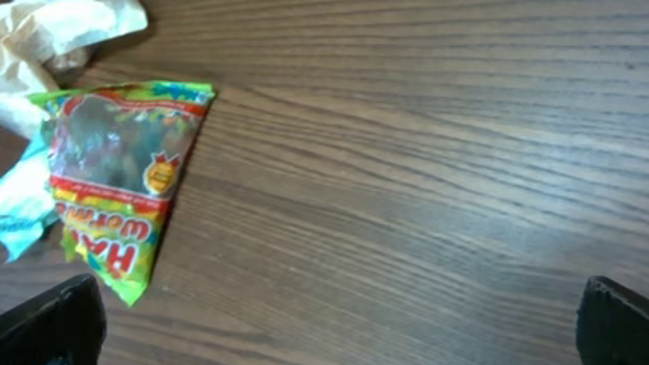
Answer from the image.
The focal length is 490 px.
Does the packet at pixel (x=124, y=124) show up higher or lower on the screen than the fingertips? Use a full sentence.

The packet at pixel (x=124, y=124) is higher in the frame.

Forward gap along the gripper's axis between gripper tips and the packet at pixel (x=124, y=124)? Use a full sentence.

Along the tool axis, the packet at pixel (x=124, y=124) sits beyond the tool tip by 25.5 centimetres.

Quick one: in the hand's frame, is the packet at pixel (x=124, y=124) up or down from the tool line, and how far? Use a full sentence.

The gripper's vertical error to the packet at pixel (x=124, y=124), expressed in its own frame, is 8.1 centimetres down.

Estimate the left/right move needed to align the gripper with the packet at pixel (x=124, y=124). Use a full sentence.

I need to move sideways to line up with the packet at pixel (x=124, y=124), and the move is 15.9 centimetres left.

